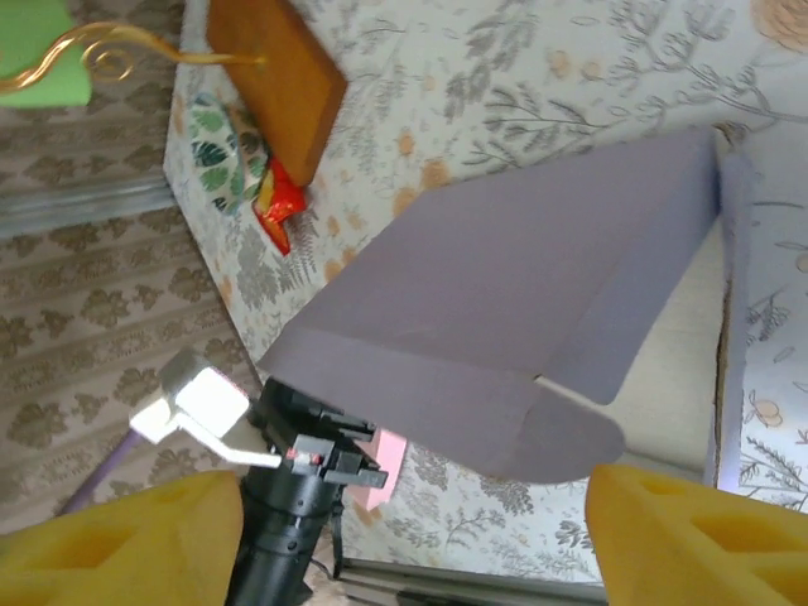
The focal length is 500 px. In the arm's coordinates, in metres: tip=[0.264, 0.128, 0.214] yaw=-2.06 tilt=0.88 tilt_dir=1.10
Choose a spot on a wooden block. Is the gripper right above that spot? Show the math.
Wooden block: at (293, 94)
Where the gripper would land: (775, 247)
Gap right in the image ≈ -0.366 m
Gap up in the image ≈ 0.051 m
Image right, in the arm's axes = (cos(yaw), sin(yaw)) = (cos(-2.06), sin(-2.06)) = (-0.470, -0.883)
Image up, in the arm's axes = (-sin(yaw), cos(yaw)) = (0.883, -0.470)
Move = gap right × image right + gap up × image up = -0.366 × (-0.470, -0.883) + 0.051 × (0.883, -0.470) = (0.217, 0.299) m
Target = tip + move = (0.264, 0.128) + (0.217, 0.299) = (0.481, 0.427) m
Length of the move = √(0.217² + 0.299²) = 0.369 m
Lined up (within 0.02 m)? 0.369 ≥ 0.02, so no
